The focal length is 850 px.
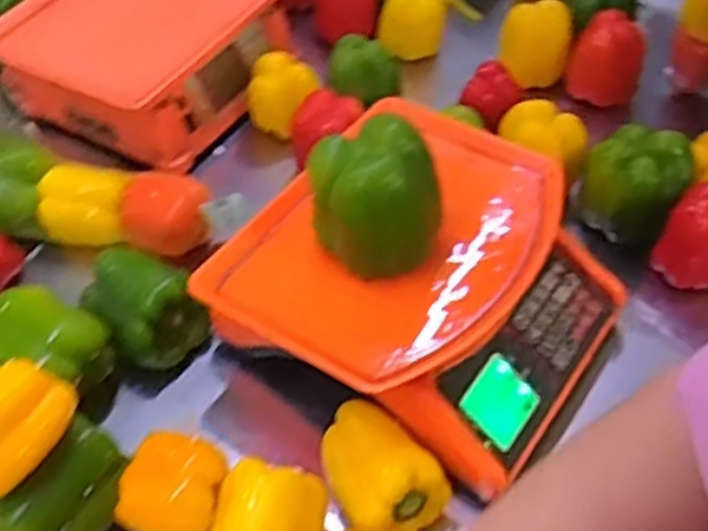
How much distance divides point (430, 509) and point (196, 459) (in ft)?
0.59

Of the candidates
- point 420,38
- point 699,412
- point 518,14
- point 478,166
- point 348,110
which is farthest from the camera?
point 420,38

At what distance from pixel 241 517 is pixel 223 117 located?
526mm

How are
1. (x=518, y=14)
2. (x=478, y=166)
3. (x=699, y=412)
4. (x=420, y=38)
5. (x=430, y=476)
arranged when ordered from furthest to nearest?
1. (x=420, y=38)
2. (x=518, y=14)
3. (x=478, y=166)
4. (x=430, y=476)
5. (x=699, y=412)

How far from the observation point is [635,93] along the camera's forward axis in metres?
1.02

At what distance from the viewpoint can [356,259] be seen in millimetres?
676

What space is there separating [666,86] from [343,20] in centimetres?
41.9

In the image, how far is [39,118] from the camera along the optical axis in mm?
1049

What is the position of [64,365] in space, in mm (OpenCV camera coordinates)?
(-228, 78, 673)

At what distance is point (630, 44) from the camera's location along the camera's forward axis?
96.5 cm

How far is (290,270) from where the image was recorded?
685 mm

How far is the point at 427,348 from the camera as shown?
0.62 m

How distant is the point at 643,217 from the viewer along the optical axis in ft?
2.66

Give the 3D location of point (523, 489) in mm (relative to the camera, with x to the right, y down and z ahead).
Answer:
(77, 102, 388)

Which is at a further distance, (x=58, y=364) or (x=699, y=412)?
(x=58, y=364)

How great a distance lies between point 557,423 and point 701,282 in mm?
212

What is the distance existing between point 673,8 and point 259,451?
3.855 feet

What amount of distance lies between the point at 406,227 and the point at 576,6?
53.1 centimetres

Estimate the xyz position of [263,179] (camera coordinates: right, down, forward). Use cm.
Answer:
(-10.8, -10.3, 102.2)

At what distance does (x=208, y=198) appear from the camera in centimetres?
85.2

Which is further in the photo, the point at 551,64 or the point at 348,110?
the point at 551,64

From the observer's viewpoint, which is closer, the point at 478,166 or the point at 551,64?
the point at 478,166

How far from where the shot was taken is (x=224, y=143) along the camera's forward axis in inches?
39.02
